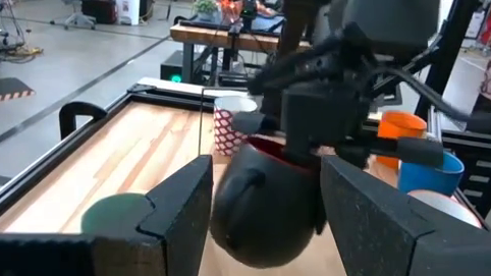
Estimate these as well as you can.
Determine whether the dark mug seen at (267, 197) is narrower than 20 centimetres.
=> Yes
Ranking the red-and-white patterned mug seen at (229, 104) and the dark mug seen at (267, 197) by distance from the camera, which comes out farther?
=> The red-and-white patterned mug
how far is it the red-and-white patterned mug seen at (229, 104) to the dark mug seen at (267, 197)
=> 379 millimetres
